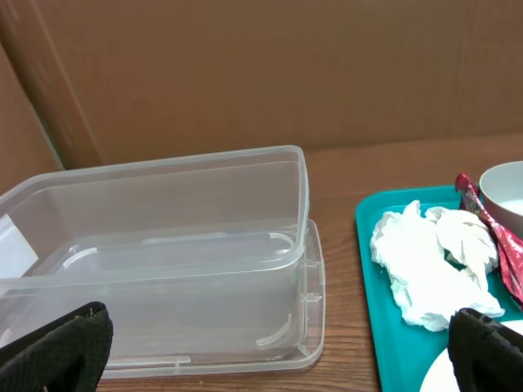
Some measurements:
When the gripper slides sideways to push the white tissue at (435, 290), which side of the gripper leads, left or right, from the camera's view?
Options: right | left
=> right
To drag the white tissue toward the centre of the photo, which way should it be pulled, left or right?
Options: right | left
=> left
